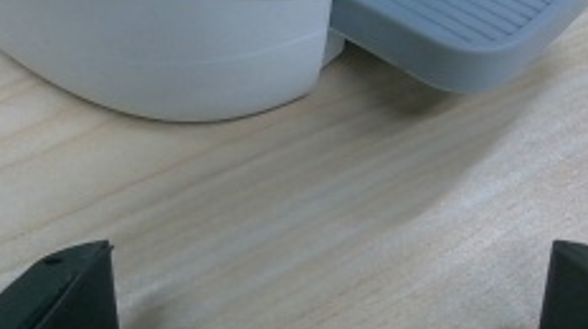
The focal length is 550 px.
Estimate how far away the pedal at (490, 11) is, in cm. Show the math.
Actual size: about 5.3 cm
Edges: (333, 11), (581, 11)
Size in the image = 581 - 333 = 248 px
Distance from the camera = focal length * actual size / size in the image = 550 * 5.3 / 248 = 11.8 cm
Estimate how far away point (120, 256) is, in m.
0.117
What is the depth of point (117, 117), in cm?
13.6
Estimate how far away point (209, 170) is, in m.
0.129
